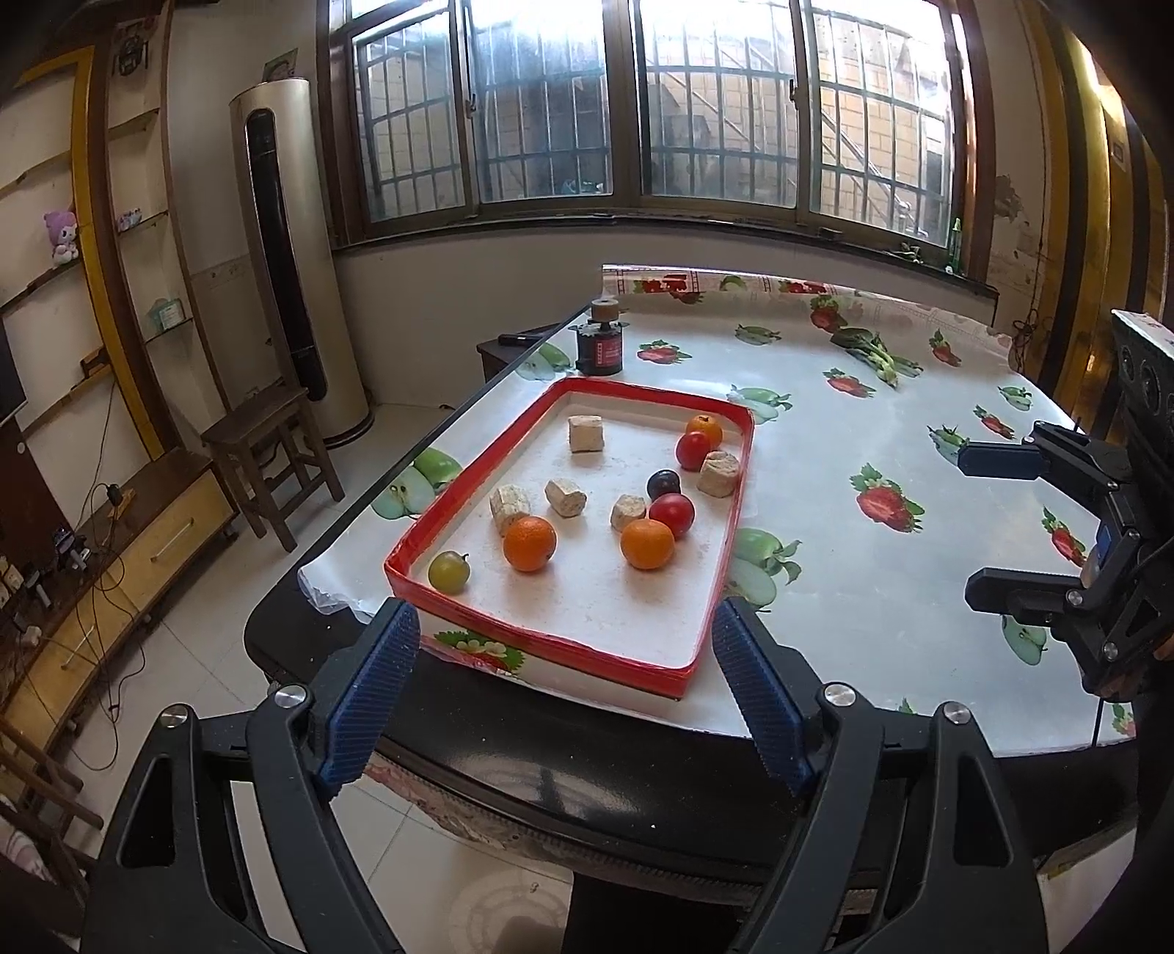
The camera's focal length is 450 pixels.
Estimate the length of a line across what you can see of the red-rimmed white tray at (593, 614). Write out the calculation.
Physical span ≈ 21.2 cm
Edge pixels: (461, 472), (727, 560)
Span in pixels = sqrt((727 - 461)^2 + (560 - 472)^2) = 280 px
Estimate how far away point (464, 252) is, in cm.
161.2
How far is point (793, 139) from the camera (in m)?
1.114
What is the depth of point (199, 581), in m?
1.276
